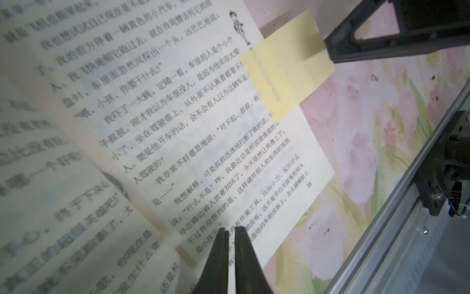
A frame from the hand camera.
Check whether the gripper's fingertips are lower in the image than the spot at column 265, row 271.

No.

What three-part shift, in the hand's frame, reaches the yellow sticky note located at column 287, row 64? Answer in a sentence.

Relative to the jaws and in their own frame, the yellow sticky note located at column 287, row 64 is 1.6 inches right, 3.2 inches up and 2.9 inches forward.

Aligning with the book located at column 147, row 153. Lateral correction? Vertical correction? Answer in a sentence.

To point right at the book located at column 147, row 153, I need to shift 1.8 inches left and 1.7 inches up.

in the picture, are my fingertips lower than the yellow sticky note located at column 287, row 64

Yes.

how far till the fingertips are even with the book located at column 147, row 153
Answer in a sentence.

The fingertips would draw even with the book located at column 147, row 153 after a forward move of 0.6 inches.

